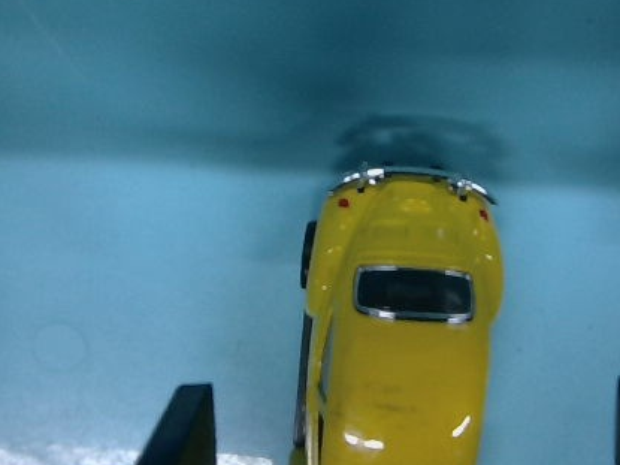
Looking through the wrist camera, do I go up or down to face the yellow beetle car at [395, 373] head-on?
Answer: Needs to go up.
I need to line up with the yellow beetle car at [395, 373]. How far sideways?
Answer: It comes to 0.5 cm left.
